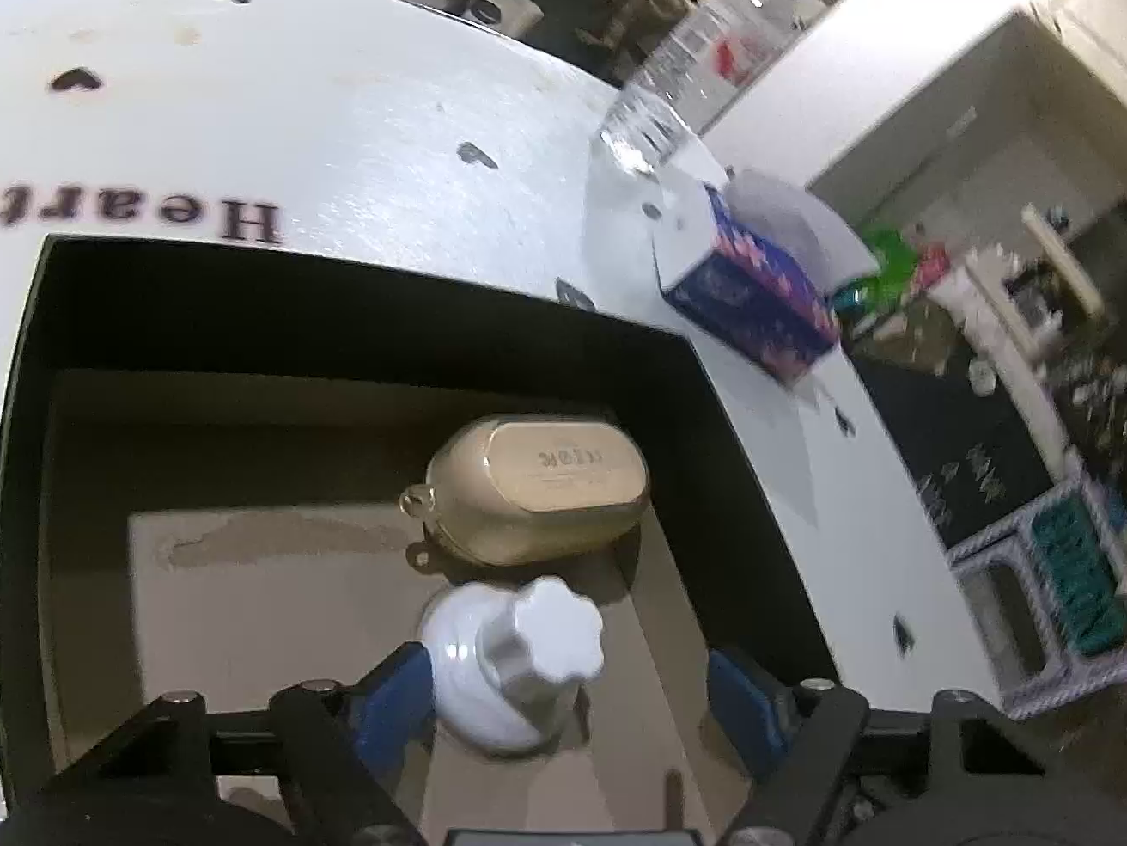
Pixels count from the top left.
What does the beige oval case at (544, 490) measure lengthwise in inches? A rough figure will do. Number only.
Answer: 3
Check whether the beige oval case at (544, 490) measures more than 1 inch from side to side.
Answer: Yes
Guess how far the black open box at (754, 499) is from the lens. (Unit: inches) A rough figure will do. Number only.
Answer: 8
In this image, which is closer: the beige oval case at (544, 490) or the small white bottle at (509, 671)?
Answer: small white bottle
